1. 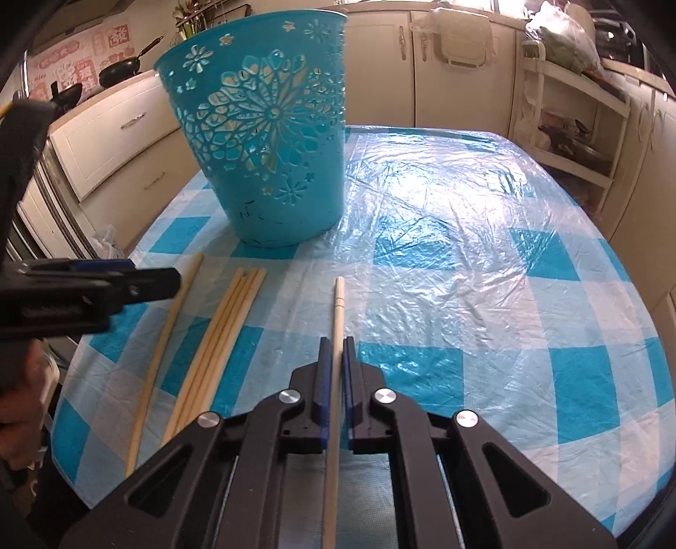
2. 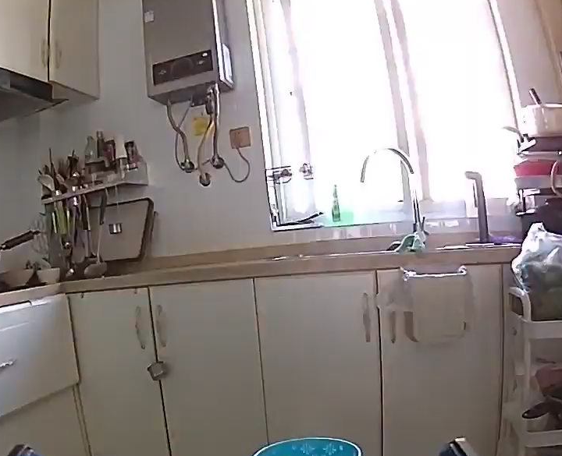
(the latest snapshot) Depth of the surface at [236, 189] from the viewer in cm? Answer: 202.6 cm
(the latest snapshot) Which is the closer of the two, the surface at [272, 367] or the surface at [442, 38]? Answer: The surface at [272, 367]
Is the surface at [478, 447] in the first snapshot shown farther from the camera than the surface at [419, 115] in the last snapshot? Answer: No
